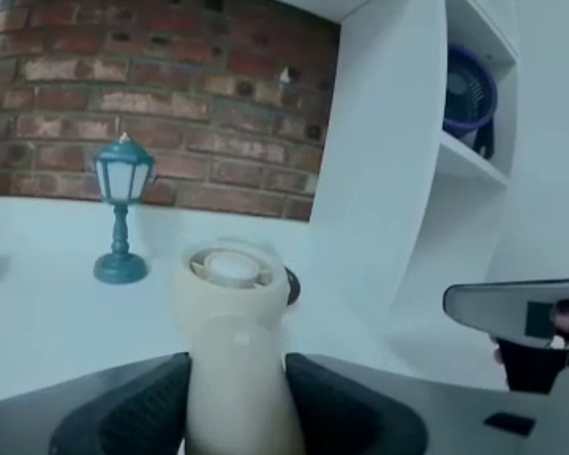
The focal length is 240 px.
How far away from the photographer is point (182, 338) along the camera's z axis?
0.212 metres

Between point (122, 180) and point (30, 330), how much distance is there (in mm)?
193

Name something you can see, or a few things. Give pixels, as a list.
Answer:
- fan (239, 359)

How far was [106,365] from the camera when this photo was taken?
0.489ft

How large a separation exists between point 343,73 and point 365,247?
0.320m

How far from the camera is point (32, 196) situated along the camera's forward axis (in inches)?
12.78

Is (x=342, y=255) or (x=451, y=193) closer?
(x=342, y=255)

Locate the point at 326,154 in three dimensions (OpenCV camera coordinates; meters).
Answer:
(0.083, -0.141, 0.457)

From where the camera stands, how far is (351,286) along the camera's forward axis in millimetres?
370

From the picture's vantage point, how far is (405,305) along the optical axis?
394 mm

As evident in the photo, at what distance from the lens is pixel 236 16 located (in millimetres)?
404

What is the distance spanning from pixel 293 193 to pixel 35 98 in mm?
598

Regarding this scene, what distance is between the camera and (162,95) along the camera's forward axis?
1.290 feet

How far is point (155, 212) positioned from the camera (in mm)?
373

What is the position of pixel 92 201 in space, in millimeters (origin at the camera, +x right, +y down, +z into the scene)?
(-382, -56, 386)

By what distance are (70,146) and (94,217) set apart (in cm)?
16.9

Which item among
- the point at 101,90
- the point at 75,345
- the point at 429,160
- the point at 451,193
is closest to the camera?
the point at 75,345
